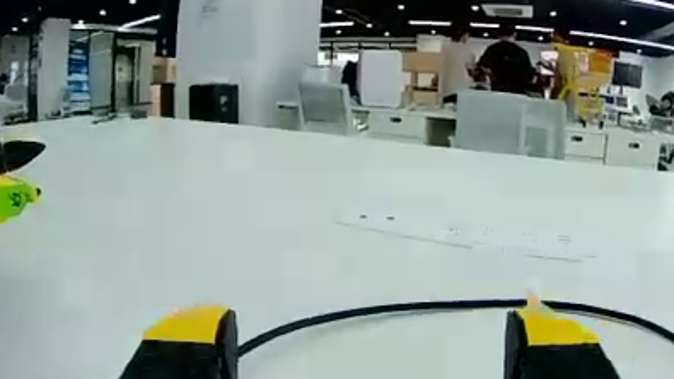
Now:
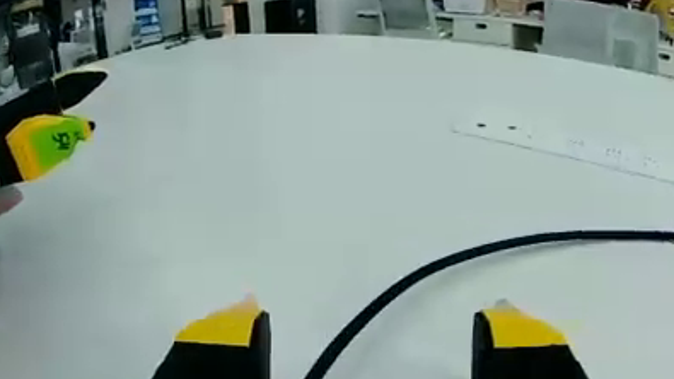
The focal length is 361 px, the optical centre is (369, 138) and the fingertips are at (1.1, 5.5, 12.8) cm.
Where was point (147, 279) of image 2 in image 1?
[80, 321]
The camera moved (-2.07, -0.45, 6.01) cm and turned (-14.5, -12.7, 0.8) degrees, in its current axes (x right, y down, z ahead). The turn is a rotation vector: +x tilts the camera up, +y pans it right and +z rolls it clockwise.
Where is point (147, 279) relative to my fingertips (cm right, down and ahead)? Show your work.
In image 1: (80, 321)
Lens distortion: too large to triangulate
Depth ≈ 17.4 cm
Right of the camera ≈ -13.2 cm
Down from the camera ≈ 8.4 cm
Offset = (right, down, depth) - fingertips = (-13.2, 8.4, 17.4) - (1.1, 5.5, 12.8) = (-14.3, 2.9, 4.6) cm
If I closed now, would that point be between the fingertips? no
